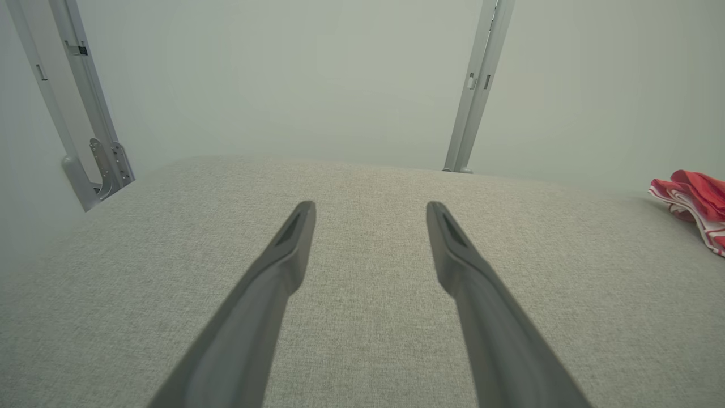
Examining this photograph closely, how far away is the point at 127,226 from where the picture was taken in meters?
0.281

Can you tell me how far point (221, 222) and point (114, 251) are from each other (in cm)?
9.7

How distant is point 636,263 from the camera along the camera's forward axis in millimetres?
292

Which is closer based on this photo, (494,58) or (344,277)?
(344,277)

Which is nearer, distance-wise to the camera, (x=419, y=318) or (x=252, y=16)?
(x=419, y=318)

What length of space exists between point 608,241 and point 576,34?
0.499m

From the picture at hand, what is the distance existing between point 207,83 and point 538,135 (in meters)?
0.821

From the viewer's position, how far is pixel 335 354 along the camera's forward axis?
0.191 meters

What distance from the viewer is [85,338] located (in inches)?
7.18

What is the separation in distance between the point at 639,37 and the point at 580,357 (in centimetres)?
74.2

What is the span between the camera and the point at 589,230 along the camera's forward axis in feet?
1.115

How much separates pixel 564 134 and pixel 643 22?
0.890 feet

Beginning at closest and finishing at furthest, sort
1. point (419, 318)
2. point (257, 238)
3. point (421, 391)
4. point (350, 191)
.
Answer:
point (421, 391) → point (419, 318) → point (257, 238) → point (350, 191)

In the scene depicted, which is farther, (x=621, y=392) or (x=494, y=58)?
(x=494, y=58)

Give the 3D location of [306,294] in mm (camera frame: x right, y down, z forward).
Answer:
(-46, 81, 227)

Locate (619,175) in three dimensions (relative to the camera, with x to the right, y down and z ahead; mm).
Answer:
(725, -59, 758)

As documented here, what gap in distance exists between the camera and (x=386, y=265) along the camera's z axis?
0.855ft

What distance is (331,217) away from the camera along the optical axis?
0.316 metres

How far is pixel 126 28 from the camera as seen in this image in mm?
562

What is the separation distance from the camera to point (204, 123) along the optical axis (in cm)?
68.9

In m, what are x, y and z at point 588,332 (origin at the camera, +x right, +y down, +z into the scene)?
(0.182, 0.111, 0.216)

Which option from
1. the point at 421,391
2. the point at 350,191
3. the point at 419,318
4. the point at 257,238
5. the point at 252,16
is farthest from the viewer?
the point at 252,16

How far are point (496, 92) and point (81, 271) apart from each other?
767 millimetres
